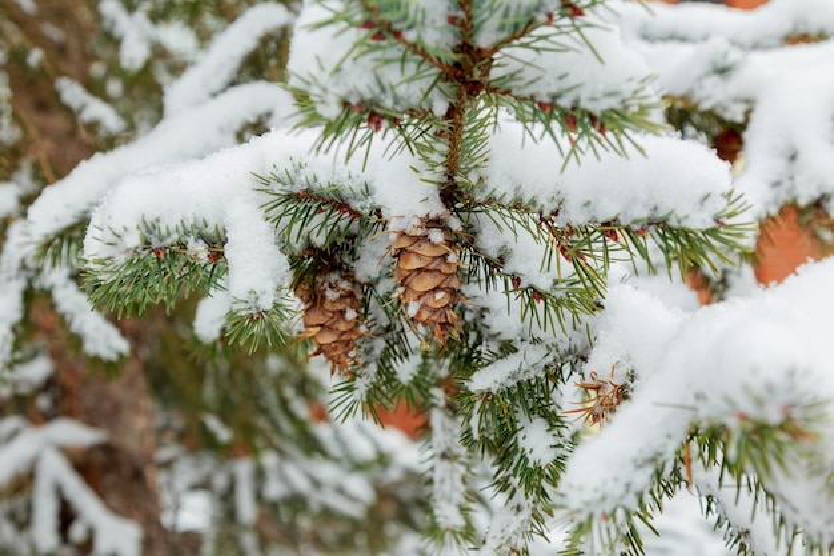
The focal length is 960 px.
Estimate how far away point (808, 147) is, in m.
0.608
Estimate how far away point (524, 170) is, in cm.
43.6
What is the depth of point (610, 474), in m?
0.369
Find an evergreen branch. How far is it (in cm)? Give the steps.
Location: (157, 271)
Endpoints: (89, 292), (223, 250)
Size in pixels = sqrt((223 - 89)^2 + (292 - 250)^2) = 140 px
Real size ≈ 6.6 cm
Distance from the camera = focal length * real size / size in pixels = 960 * 6.6 / 140 = 45.3 cm
